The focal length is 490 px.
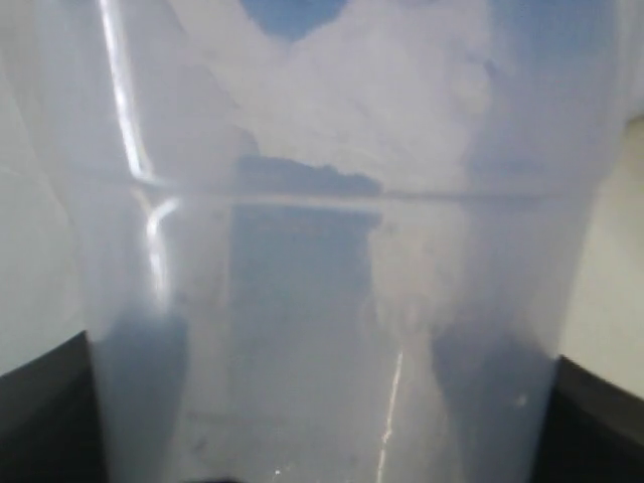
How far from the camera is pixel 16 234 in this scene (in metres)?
0.392

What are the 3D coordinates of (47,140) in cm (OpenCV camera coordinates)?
(-22.2, -6.4, 40.7)

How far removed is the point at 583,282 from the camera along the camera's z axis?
22.7 centimetres

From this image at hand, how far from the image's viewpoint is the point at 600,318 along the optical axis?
22.9 cm

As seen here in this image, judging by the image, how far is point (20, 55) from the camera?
0.408 m

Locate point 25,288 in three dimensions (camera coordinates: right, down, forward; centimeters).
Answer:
(-22.9, 5.4, 38.9)

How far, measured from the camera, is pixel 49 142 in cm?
40.8

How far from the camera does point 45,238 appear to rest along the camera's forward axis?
398 millimetres

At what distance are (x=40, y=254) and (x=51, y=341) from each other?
69 millimetres

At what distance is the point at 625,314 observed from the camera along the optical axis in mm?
214

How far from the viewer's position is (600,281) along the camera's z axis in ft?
0.701
